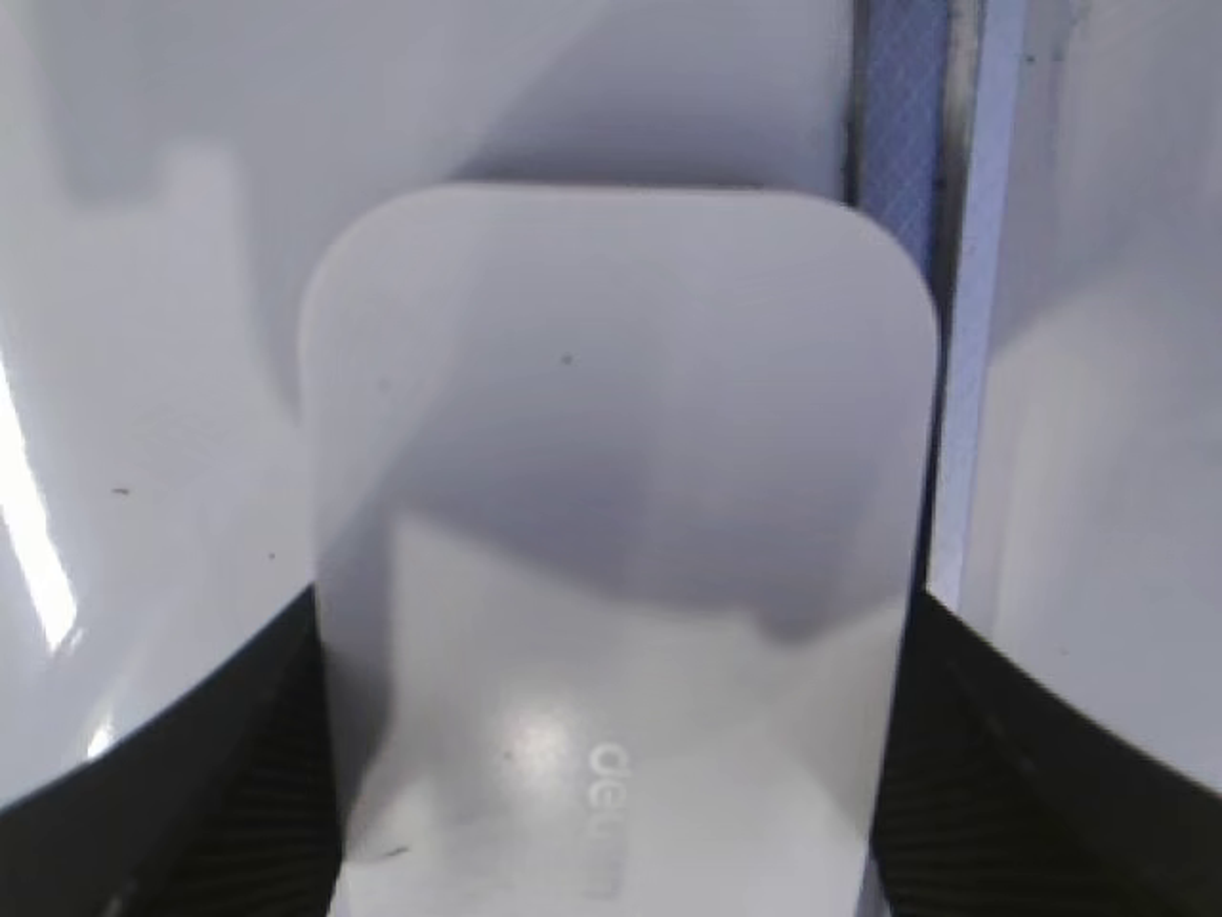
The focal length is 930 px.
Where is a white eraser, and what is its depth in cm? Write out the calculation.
Location: (611, 535)
Edge pixels: (317, 550), (913, 550)
Size in pixels = 913 − 317 = 596 px
Actual size ≈ 6.2 cm
Depth = focal length × actual size ÷ size in pixels = 930 × 6.2 ÷ 596 = 9.7 cm
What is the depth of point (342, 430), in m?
0.093
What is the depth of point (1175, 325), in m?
0.125
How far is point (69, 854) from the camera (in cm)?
6.3
